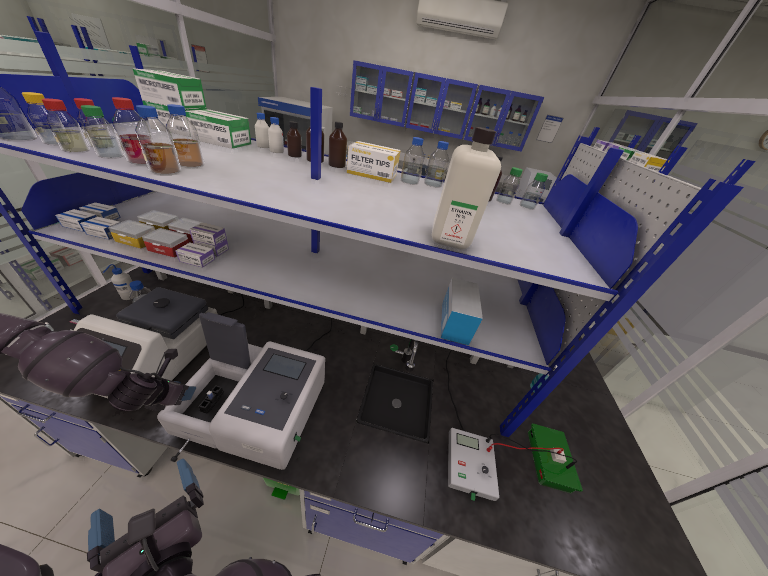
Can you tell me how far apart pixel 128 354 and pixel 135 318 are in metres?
0.190

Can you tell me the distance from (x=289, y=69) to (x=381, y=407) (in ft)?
15.842

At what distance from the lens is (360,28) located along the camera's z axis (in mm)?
3548

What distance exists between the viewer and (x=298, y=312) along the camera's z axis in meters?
1.521

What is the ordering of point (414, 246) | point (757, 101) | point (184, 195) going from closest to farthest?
point (414, 246) < point (184, 195) < point (757, 101)

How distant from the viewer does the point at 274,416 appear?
0.886 metres

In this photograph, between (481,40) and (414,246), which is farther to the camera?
(481,40)

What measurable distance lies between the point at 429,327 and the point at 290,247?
735 mm

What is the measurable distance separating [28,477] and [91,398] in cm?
102.1

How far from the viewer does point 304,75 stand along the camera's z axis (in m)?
3.969

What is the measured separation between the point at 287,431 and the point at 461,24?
443.4 centimetres

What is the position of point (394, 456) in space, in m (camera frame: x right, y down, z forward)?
(0.039, 0.627, 1.012)

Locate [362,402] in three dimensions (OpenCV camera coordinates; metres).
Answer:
(-0.091, 0.486, 1.155)

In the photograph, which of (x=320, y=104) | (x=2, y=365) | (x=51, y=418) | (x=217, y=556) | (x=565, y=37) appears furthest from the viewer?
(x=565, y=37)

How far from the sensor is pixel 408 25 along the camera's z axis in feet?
11.280

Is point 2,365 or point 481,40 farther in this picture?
point 481,40

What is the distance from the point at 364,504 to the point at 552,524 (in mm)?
643

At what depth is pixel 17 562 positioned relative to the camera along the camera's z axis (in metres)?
0.443

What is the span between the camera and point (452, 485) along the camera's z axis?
0.939m

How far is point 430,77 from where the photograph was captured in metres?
3.436

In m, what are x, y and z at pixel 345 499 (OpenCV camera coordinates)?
(-0.126, 0.690, 0.887)

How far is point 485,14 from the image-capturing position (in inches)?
122.17

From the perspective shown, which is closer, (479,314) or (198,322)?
(479,314)
